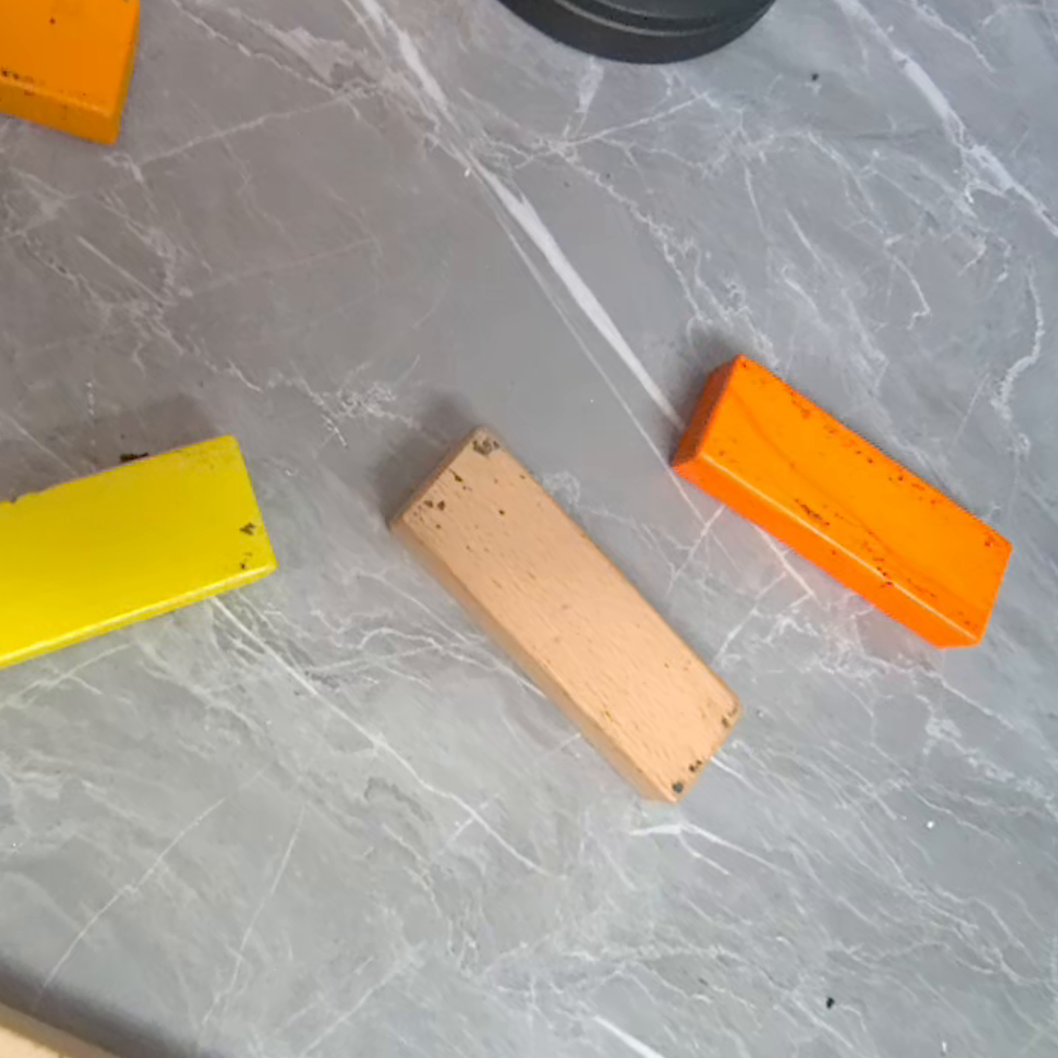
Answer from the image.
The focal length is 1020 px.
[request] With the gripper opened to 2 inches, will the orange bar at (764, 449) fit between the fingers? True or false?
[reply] True
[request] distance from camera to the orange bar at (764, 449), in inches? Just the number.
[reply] 10
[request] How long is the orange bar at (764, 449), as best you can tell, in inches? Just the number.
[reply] 4
